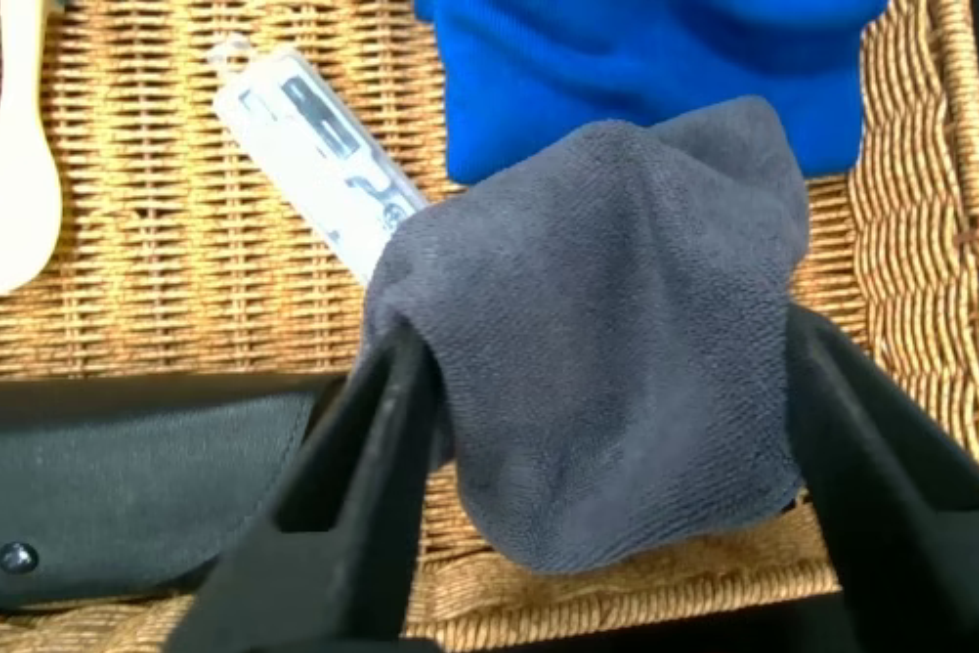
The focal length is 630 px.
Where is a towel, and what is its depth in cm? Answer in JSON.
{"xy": [559, 65], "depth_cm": 20.4}
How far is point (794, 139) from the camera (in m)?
0.234
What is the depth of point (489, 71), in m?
0.202
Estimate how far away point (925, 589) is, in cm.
7.2
